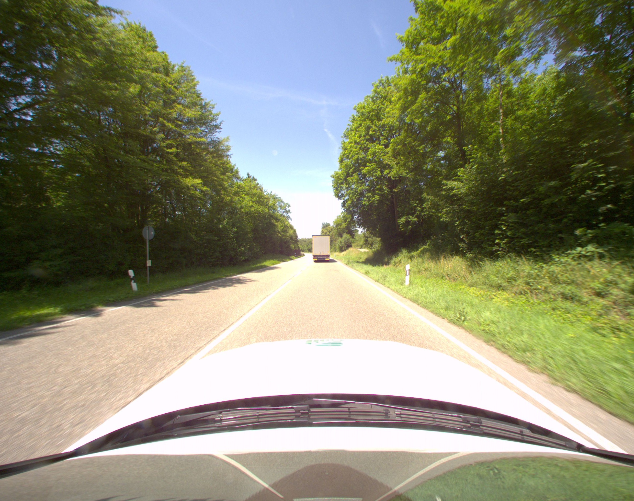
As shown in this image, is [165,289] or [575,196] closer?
[575,196]

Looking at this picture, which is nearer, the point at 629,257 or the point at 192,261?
the point at 629,257

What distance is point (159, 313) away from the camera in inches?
238

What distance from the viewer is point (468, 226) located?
11.3m

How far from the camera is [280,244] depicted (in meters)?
59.2

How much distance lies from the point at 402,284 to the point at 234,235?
22.1m

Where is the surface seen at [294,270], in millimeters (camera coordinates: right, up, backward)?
(-2388, -1854, -21235)

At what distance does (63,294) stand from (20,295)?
100 centimetres

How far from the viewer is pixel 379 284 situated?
36.2ft

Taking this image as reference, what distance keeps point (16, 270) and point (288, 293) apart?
416 inches

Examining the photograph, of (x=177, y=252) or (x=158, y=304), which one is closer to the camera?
(x=158, y=304)

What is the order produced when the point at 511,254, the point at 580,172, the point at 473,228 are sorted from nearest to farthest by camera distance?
1. the point at 580,172
2. the point at 511,254
3. the point at 473,228

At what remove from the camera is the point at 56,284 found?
33.3 feet

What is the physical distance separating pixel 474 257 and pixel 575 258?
14.9 ft

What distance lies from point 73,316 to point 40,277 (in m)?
6.21

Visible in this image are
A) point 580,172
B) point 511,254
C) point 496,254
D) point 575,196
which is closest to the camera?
point 580,172

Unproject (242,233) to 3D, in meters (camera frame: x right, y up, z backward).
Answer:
(-9.84, 1.87, -29.44)

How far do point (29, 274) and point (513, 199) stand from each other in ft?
58.9

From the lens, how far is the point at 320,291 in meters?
9.17

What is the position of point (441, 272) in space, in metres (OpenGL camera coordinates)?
(6.12, -1.16, -12.05)

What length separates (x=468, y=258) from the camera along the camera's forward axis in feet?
38.0

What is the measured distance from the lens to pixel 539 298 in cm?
644

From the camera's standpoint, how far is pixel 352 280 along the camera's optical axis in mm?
12425
